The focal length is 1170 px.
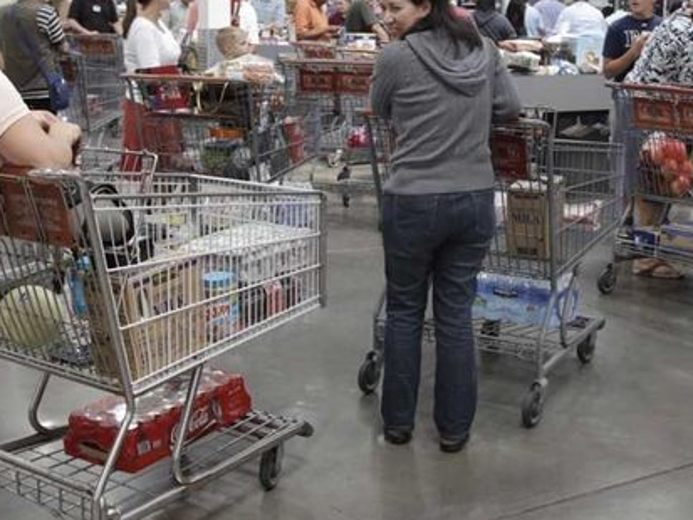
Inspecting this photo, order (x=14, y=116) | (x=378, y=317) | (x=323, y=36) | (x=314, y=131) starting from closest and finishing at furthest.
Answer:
(x=14, y=116)
(x=378, y=317)
(x=314, y=131)
(x=323, y=36)

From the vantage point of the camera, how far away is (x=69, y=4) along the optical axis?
43.5 feet

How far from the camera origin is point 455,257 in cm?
399

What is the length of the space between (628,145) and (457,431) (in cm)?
256

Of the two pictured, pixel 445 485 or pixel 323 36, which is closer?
pixel 445 485

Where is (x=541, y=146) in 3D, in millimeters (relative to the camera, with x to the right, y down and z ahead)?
(729, -424, 4374)

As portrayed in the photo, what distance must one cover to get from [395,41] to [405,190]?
526 mm

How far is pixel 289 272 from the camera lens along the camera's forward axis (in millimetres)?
3656

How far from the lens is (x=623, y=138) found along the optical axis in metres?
6.12

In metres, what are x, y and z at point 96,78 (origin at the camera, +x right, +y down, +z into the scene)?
(-2.10, -1.53, 9.94)

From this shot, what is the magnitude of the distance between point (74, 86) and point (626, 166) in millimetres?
5380

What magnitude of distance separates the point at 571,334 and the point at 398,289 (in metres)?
1.27

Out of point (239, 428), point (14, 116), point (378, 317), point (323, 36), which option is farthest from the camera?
point (323, 36)

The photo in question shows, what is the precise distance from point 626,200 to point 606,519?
2.99m

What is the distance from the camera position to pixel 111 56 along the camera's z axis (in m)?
9.78

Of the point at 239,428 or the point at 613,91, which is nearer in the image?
the point at 239,428

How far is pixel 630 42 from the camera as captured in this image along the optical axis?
7677 mm

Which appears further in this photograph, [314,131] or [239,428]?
[314,131]

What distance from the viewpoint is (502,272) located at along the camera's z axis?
472cm

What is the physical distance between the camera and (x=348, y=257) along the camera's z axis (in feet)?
23.3

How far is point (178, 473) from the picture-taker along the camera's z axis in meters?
3.36

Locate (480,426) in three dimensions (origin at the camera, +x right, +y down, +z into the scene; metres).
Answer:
(0.50, 0.63, 4.38)

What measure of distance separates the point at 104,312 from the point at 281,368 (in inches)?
84.1
